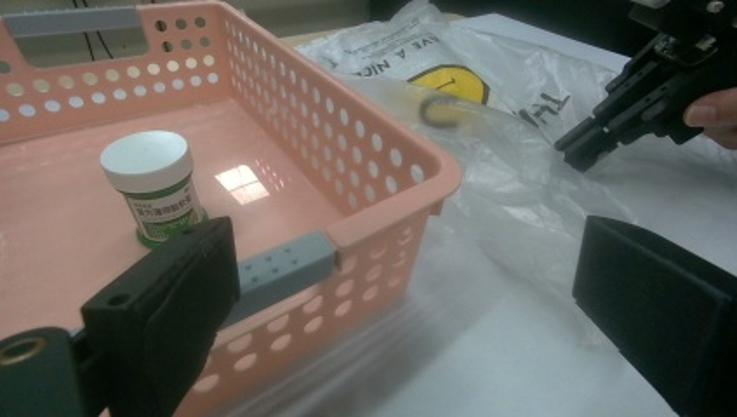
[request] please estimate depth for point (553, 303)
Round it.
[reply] Around 21 centimetres
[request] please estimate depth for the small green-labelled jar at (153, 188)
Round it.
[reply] Around 18 centimetres
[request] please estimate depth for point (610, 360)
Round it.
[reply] Around 18 centimetres
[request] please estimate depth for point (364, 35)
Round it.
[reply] Around 47 centimetres
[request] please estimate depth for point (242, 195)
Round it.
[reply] Around 26 centimetres
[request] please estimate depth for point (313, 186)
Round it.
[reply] Around 26 centimetres
